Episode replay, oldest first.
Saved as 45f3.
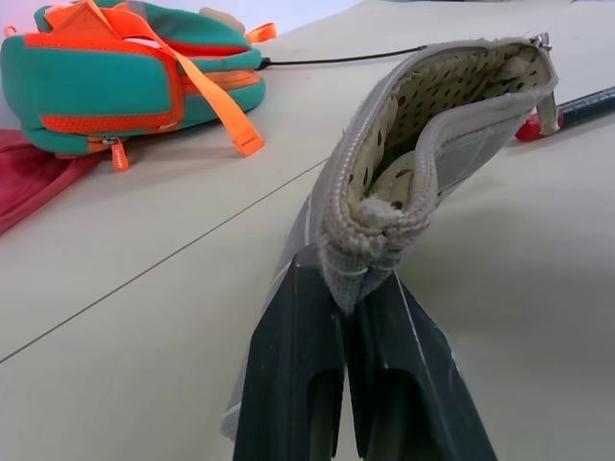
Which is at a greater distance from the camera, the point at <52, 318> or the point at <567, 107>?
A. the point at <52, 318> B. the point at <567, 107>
B
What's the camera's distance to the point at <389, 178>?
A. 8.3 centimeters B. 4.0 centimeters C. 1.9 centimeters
A
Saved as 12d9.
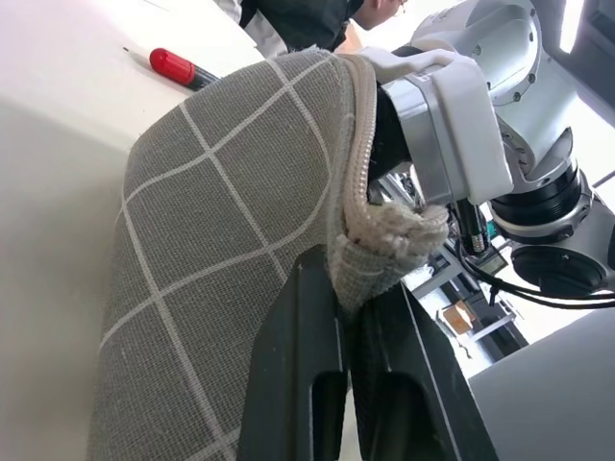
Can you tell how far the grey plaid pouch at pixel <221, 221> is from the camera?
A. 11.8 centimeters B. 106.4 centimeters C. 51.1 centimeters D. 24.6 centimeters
A
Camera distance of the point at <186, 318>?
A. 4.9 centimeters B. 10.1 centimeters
B
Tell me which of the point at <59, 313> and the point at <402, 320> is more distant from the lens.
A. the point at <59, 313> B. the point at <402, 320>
A
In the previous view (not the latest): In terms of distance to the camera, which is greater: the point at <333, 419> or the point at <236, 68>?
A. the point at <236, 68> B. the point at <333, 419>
A
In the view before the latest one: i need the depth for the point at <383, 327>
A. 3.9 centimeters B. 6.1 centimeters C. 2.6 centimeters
B
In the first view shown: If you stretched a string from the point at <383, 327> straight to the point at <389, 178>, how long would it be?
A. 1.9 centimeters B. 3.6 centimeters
B
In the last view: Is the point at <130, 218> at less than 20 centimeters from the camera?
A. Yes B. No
A
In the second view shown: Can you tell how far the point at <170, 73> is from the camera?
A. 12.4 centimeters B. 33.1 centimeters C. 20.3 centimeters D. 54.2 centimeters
B
